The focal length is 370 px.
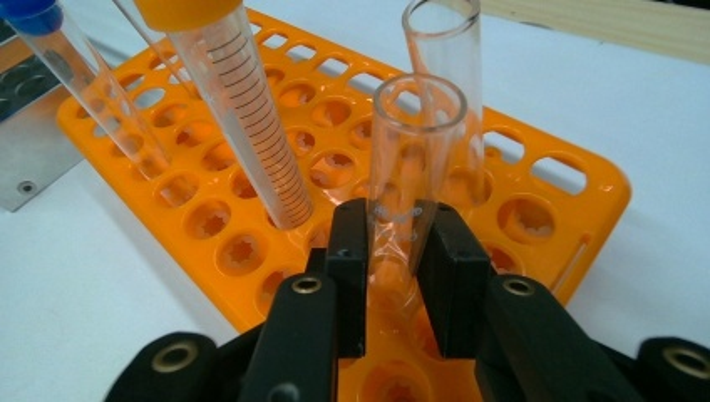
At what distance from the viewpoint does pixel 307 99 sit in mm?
175

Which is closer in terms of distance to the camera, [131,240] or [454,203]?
[454,203]

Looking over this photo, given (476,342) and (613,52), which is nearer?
(476,342)

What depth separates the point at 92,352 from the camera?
164mm

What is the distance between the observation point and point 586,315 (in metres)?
0.143

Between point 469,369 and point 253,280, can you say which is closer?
point 469,369

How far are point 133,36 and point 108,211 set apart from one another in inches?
7.91

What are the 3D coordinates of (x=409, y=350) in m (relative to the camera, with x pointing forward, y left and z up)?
(0.085, -0.013, -0.035)

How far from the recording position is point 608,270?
15.1 cm

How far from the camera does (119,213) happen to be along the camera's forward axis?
0.685ft

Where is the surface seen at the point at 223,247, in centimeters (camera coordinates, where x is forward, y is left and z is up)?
(12.9, 4.6, -1.6)

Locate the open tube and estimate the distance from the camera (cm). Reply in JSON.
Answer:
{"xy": [417, 159], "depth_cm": 6.0}

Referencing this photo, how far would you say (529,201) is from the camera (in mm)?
122

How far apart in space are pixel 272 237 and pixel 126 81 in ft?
0.476

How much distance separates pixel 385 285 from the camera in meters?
0.087

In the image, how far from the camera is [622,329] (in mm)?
138

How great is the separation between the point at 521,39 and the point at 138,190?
0.244 m

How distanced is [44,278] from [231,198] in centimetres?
13.5
